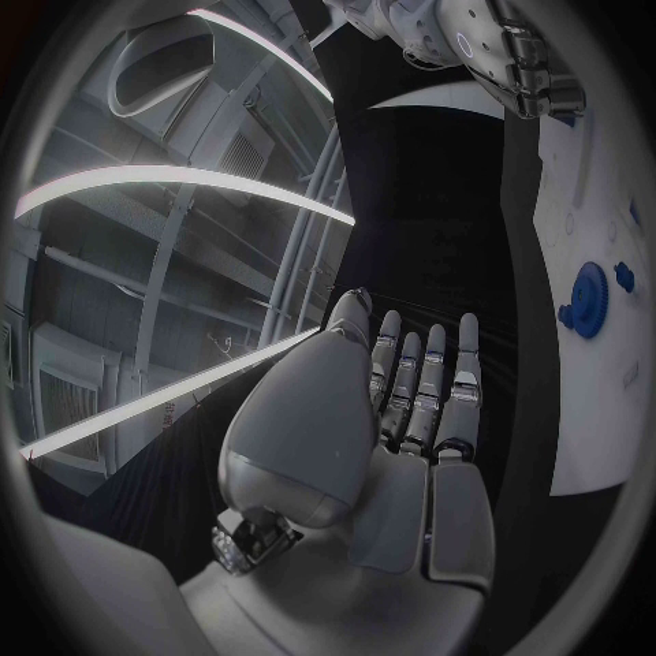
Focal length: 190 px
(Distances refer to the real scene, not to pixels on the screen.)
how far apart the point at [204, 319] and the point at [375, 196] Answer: roughly 226 centimeters
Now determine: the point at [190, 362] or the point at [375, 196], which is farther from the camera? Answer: The point at [190, 362] is more distant.
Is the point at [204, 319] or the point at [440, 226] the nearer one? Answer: The point at [440, 226] is in front.
